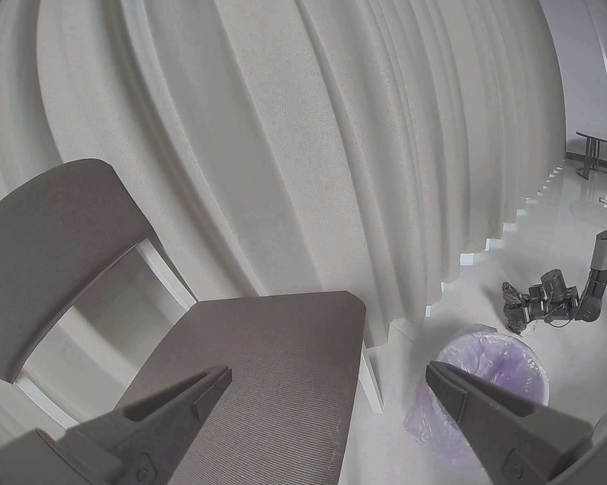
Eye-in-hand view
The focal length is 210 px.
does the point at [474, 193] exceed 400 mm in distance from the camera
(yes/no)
Yes
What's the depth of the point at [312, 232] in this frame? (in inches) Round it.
19
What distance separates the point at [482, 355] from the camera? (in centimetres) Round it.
31
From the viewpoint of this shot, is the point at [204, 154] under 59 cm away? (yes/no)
Yes
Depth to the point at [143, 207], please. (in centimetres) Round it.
35
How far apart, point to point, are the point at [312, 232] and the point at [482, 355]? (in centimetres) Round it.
46
